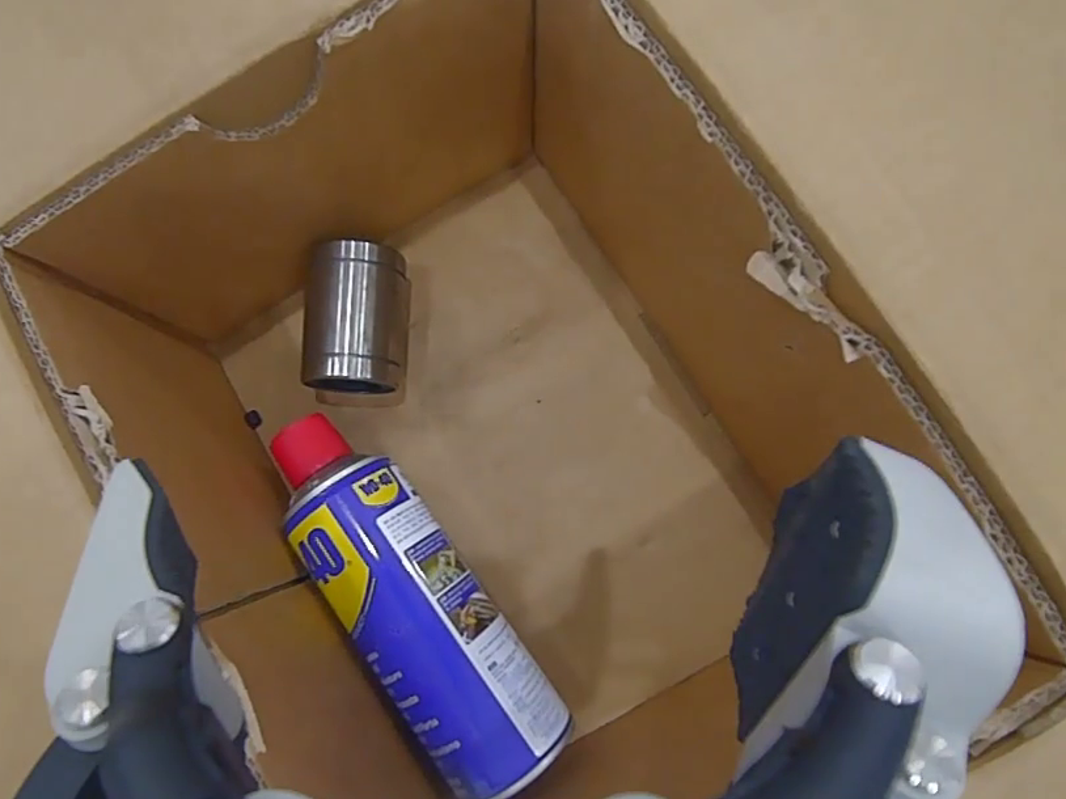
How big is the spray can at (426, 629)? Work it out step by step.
Real size ≈ 19.4 cm
Edge pixels: (287, 427), (532, 781)
Size in the image = √((532 - 287)² + (781 - 427)²) = 431 px
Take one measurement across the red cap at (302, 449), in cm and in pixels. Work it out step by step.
Real size ≈ 3.3 cm
Edge pixels: (278, 465), (335, 429)
Size in the image = √((335 - 278)² + (465 - 429)²) = 67 px
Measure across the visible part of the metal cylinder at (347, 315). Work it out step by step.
Real size ≈ 5.1 cm
Edge pixels: (305, 313), (407, 319)
Size in the image = √((407 - 305)² + (319 - 313)²) = 102 px
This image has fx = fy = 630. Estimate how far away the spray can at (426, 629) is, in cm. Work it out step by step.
Depth = focal length · real size / size in the image = 630 · 19.4 / 431 = 28.4 cm
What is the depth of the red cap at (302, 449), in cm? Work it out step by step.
Depth = focal length · real size / size in the image = 630 · 3.3 / 67 = 31.0 cm
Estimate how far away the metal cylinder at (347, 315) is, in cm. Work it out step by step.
Depth = focal length · real size / size in the image = 630 · 5.1 / 102 = 31.5 cm
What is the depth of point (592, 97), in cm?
25.3
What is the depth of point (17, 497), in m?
0.195
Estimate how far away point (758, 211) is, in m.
0.198
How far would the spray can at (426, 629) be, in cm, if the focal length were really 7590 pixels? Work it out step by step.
Depth = focal length · real size / size in the image = 7590 · 19.4 / 431 = 341.6 cm
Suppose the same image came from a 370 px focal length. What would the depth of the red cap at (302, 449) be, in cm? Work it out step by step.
Depth = focal length · real size / size in the image = 370 · 3.3 / 67 = 18.2 cm
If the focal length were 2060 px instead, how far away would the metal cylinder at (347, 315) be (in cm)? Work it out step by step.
Depth = focal length · real size / size in the image = 2060 · 5.1 / 102 = 103.0 cm
